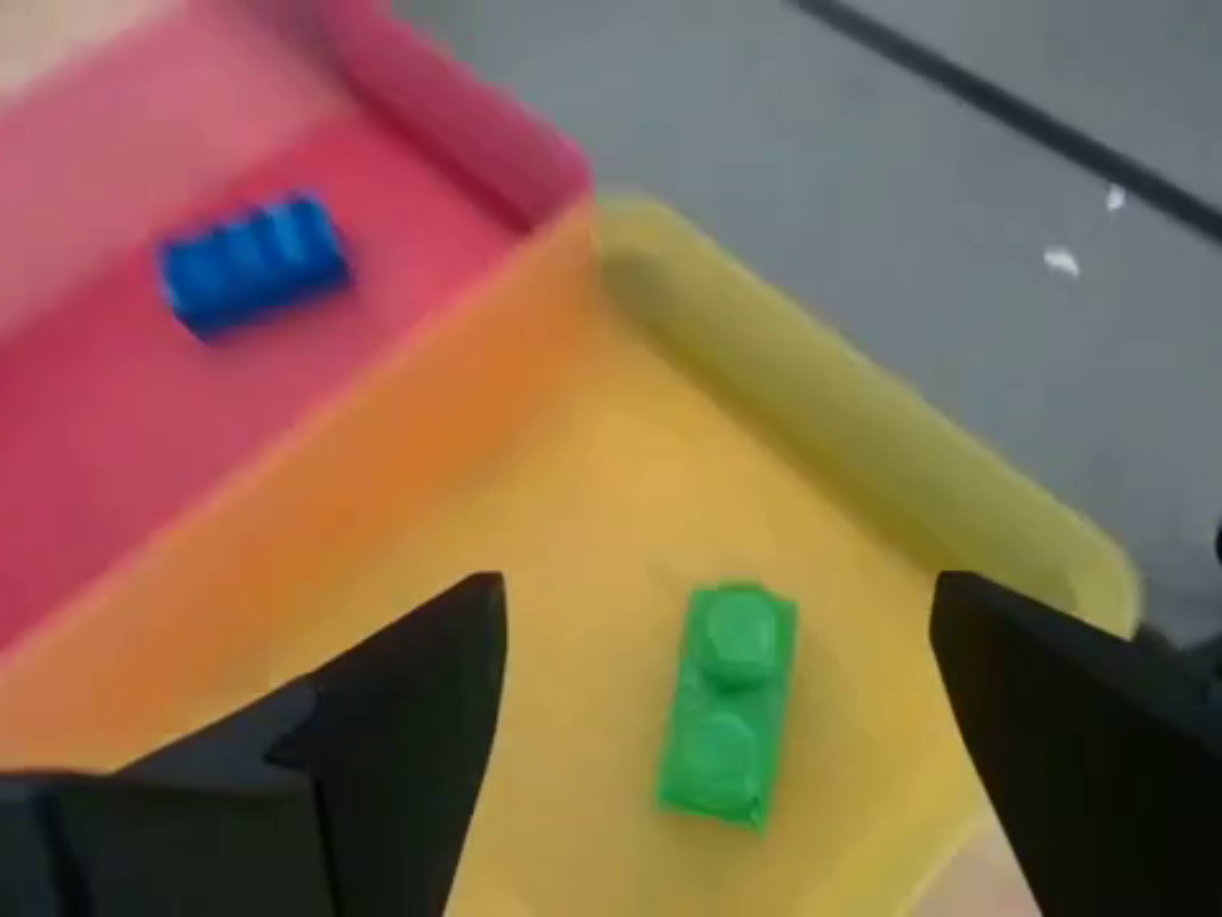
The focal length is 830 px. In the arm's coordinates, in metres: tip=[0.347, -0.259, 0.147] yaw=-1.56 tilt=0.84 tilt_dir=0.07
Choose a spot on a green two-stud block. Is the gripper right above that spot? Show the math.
Green two-stud block: pixel (719, 767)
Where the gripper would land: (712, 736)
Error right in the image: about 0.001 m
Error up in the image: about -0.007 m
Image right, in the arm's axes = (cos(yaw), sin(yaw)) = (cos(-1.56), sin(-1.56)) = (0.011, -1.000)
Image up, in the arm's axes = (-sin(yaw), cos(yaw)) = (1.000, 0.011)
Move = error right * image right + error up * image up = 0.001 * (0.011, -1.000) + (-0.007) * (1.000, 0.011) = (-0.007, -0.001) m
New position = tip + move = (0.347, -0.259) + (-0.007, -0.001) = (0.340, -0.260) m
Length of the move = sqrt((-0.007)^2 + (-0.001)^2) = 0.007 m
Lined up (within 0.02 m)? 0.007 < 0.02, so yes
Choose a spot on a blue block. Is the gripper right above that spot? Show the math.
Blue block: pixel (266, 263)
Where the gripper would land: (712, 736)
Error right in the image: about -0.155 m
Error up in the image: about 0.168 m
Image right, in the arm's axes = (cos(yaw), sin(yaw)) = (cos(-1.56), sin(-1.56)) = (0.011, -1.000)
Image up, in the arm's axes = (-sin(yaw), cos(yaw)) = (1.000, 0.011)
Move = error right * image right + error up * image up = -0.155 * (0.011, -1.000) + 0.168 * (1.000, 0.011) = (0.166, 0.157) m
New position = tip + move = (0.347, -0.259) + (0.166, 0.157) = (0.513, -0.102) m
Length of the move = sqrt(0.166^2 + 0.157^2) = 0.228 m
Lined up (within 0.02 m)? 0.228 >= 0.02, so no
